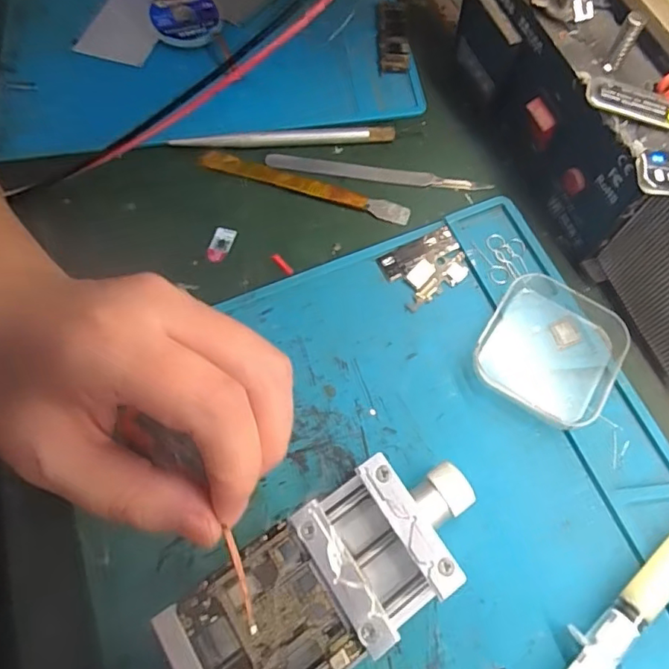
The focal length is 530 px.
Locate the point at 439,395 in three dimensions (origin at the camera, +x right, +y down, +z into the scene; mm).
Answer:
(52, 28, 255)

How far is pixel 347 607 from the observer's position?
20.2cm

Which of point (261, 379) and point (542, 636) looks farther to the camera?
point (542, 636)

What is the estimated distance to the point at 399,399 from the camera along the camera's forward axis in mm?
257

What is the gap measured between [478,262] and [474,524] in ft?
0.42

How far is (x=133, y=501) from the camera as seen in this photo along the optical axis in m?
0.18

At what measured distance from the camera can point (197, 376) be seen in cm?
17.2

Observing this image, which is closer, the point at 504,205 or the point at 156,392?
the point at 156,392

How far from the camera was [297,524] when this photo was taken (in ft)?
0.70

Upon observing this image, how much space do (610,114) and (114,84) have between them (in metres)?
0.29

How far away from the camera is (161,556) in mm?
241

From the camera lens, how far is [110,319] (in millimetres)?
174

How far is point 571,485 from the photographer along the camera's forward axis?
0.24m

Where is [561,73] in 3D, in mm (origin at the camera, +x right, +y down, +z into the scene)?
(105, -121, 223)

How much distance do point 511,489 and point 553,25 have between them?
0.697ft

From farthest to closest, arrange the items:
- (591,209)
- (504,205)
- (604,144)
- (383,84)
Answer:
1. (383,84)
2. (504,205)
3. (591,209)
4. (604,144)

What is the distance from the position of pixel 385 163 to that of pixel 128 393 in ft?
0.65

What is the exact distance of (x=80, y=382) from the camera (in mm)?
171

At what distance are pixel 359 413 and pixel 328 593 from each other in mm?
76

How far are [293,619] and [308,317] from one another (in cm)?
12.9

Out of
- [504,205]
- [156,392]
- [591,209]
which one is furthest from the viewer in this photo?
[504,205]

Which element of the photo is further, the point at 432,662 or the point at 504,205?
the point at 504,205

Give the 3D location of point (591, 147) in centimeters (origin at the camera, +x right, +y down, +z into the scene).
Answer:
(11.5, -8.4, 21.8)
